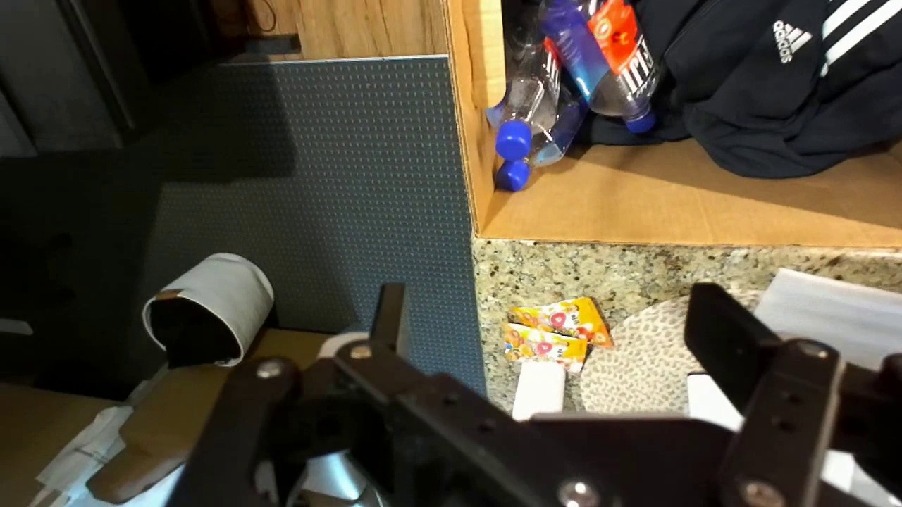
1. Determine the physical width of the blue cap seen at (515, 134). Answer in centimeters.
Just about 3.0cm.
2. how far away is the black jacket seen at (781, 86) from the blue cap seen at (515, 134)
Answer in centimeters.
roughly 22.7cm
